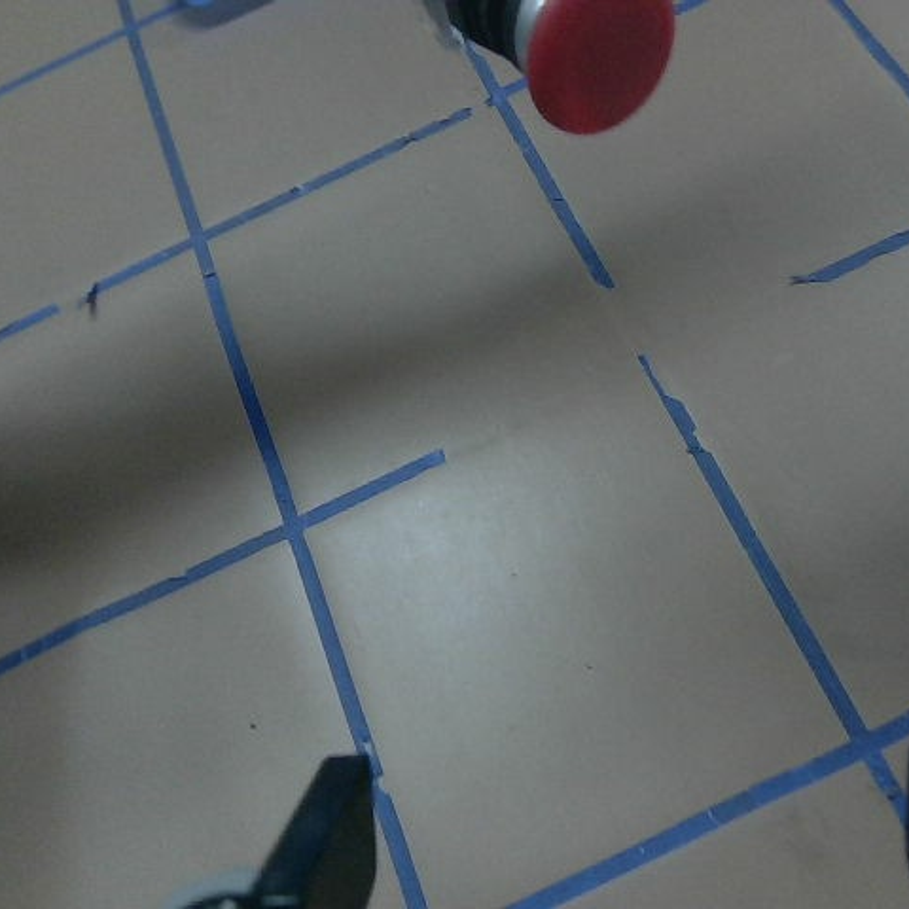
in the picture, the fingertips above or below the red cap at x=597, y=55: below
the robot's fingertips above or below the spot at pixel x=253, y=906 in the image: above
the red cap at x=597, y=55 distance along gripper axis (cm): 10.5
